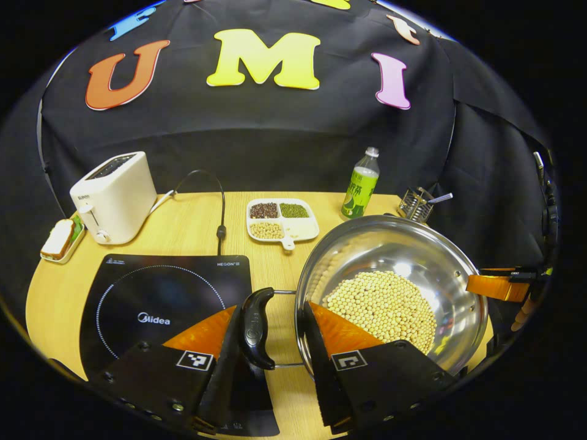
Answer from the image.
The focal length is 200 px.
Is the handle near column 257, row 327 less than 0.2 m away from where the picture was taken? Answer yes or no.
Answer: yes
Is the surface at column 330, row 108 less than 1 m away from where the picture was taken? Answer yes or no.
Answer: yes
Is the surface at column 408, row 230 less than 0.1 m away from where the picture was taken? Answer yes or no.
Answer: no
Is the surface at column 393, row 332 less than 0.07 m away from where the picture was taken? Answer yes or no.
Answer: no
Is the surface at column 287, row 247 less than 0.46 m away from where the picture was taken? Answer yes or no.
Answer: yes
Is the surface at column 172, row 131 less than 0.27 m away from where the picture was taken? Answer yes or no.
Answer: no
